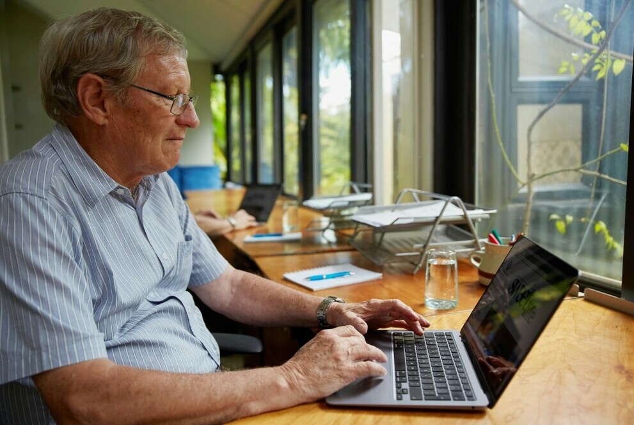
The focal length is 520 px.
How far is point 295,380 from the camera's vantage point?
2.69 ft

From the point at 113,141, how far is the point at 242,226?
157 centimetres

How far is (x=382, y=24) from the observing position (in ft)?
7.26

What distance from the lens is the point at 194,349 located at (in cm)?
119

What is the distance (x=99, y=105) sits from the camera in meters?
1.06

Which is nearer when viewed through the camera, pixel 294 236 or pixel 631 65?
pixel 631 65

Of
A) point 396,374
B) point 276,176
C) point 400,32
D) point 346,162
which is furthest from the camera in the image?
point 276,176

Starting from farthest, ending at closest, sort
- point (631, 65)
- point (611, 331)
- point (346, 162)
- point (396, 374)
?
point (346, 162) > point (631, 65) > point (611, 331) > point (396, 374)

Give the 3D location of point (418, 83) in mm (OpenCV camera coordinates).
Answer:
(420, -536, 2145)

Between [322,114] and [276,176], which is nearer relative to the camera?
[322,114]

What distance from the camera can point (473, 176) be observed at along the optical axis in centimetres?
200

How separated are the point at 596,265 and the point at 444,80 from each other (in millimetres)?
1001

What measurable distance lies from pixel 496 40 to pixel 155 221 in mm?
1368

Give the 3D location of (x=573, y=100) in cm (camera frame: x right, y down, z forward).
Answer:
(74, -32, 149)

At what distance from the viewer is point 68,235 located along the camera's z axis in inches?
35.6

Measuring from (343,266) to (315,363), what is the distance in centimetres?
84

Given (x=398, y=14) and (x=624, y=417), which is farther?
(x=398, y=14)

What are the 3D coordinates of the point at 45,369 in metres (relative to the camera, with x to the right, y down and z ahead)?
(-0.41, 0.24, 0.78)

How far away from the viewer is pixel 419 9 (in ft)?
6.86

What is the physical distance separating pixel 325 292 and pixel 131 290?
0.55 meters

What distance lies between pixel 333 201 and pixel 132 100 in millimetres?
1333

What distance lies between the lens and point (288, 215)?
2.98 metres

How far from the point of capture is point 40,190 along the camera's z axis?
90 centimetres
